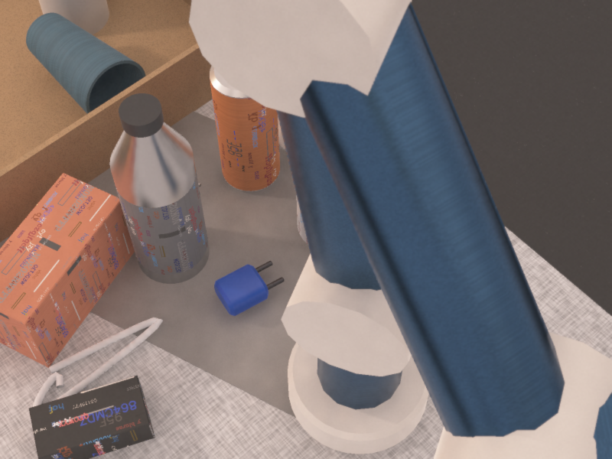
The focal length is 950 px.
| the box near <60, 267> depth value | 72.5 centimeters |
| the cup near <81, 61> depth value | 84.6 centimeters |
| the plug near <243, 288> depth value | 77.6 centimeters |
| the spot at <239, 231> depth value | 83.3 centimeters |
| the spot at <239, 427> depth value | 73.3 centimeters |
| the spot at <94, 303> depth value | 79.0 centimeters |
